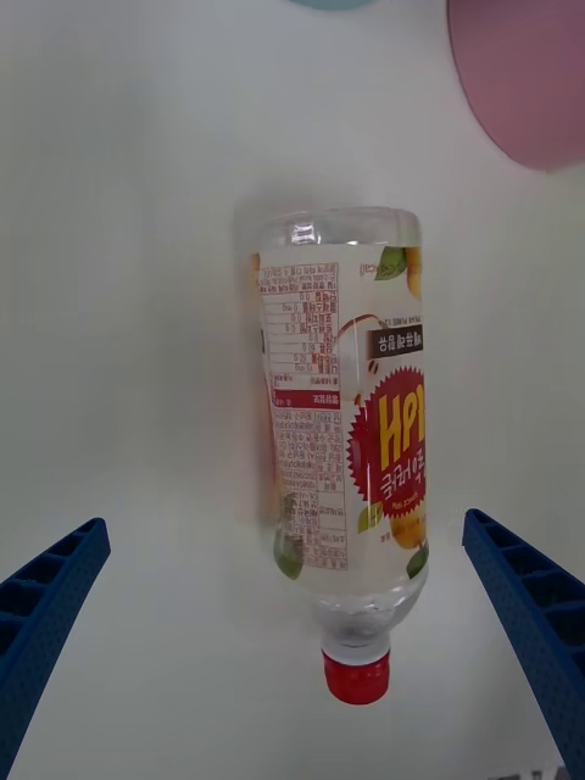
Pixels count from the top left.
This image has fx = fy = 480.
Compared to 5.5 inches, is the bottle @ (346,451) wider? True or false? false
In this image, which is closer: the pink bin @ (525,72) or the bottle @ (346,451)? the bottle
